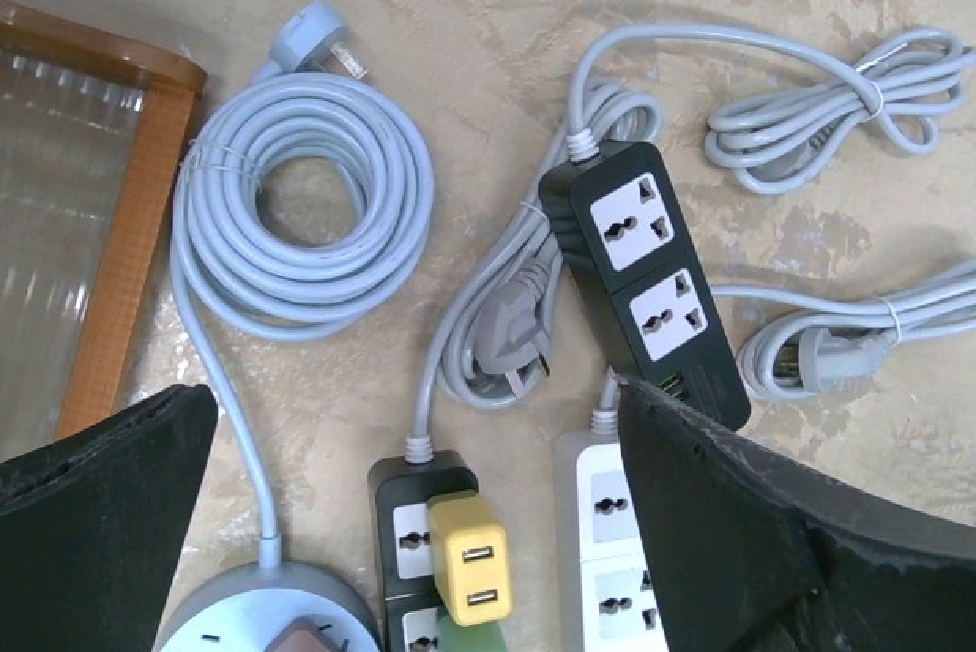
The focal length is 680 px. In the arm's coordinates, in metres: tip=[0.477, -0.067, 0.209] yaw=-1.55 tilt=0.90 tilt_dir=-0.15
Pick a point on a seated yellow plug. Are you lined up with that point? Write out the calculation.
Seated yellow plug: pixel (469, 558)
Going straight down, the gripper lands at: (350, 354)
Error right in the image ≈ 0.041 m
Error up in the image ≈ -0.077 m
Image right, in the arm's axes = (cos(yaw), sin(yaw)) = (cos(-1.55), sin(-1.55)) = (0.021, -1.000)
Image up, in the arm's axes = (-sin(yaw), cos(yaw)) = (1.000, 0.021)
Move = error right * image right + error up * image up = 0.041 * (0.021, -1.000) + (-0.077) * (1.000, 0.021) = (-0.076, -0.043) m
New position = tip + move = (0.477, -0.067) + (-0.076, -0.043) = (0.401, -0.110) m
Distance to move = sqrt((-0.076)^2 + (-0.043)^2) = 0.087 m
Lined up (within 0.02 m)? 0.087 >= 0.02, so no
